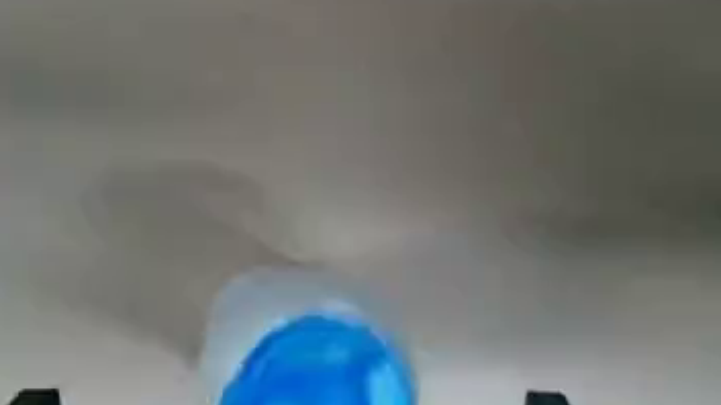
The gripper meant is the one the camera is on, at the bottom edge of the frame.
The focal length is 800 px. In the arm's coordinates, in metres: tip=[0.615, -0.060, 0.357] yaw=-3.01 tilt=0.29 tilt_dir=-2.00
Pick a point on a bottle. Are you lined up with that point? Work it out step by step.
Bottle: pixel (307, 381)
Where the gripper would land: (269, 336)
Gap right in the image ~ 0.013 m
Gap up in the image ~ -0.014 m
Image right, in the arm's axes = (cos(yaw), sin(yaw)) = (cos(-3.01), sin(-3.01)) = (-0.991, -0.131)
Image up, in the arm's axes = (-sin(yaw), cos(yaw)) = (0.131, -0.991)
Move = gap right * image right + gap up * image up = 0.013 * (-0.991, -0.131) + (-0.014) * (0.131, -0.991) = (-0.015, 0.012) m
New position = tip + move = (0.615, -0.060) + (-0.015, 0.012) = (0.600, -0.048) m
Distance to move = sqrt((-0.015)**2 + 0.012**2) = 0.019 m
Lined up (within 0.02 m)? 0.019 < 0.02, so yes
